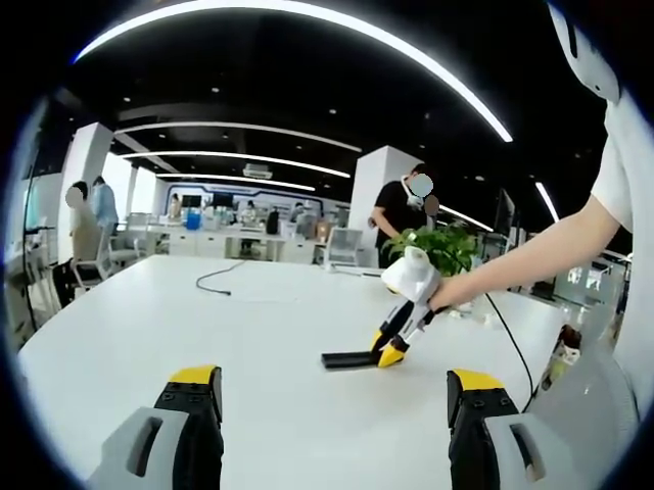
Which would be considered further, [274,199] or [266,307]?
[274,199]

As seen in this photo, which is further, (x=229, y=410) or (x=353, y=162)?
(x=353, y=162)

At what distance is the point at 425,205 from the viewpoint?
5.327 ft

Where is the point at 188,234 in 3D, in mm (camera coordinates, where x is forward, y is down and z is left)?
(2107, -356, 1784)

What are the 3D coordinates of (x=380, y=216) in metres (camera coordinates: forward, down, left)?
(1.710, -0.384, -0.342)

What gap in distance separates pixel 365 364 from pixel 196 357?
28.0 cm

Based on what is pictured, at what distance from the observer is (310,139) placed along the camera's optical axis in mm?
3365

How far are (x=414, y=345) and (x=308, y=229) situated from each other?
10.739ft

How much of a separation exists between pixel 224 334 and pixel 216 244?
2.286 metres

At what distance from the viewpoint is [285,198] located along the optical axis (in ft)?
16.357

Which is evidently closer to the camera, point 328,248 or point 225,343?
point 225,343

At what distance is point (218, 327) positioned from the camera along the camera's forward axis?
375 millimetres

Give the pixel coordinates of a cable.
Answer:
(198, 284)

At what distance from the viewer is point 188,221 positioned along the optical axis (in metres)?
2.647

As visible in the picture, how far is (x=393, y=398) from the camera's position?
10.20 inches

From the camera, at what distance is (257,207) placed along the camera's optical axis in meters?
4.794

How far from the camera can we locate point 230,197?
4.588m

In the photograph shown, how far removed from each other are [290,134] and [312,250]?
6.750 feet
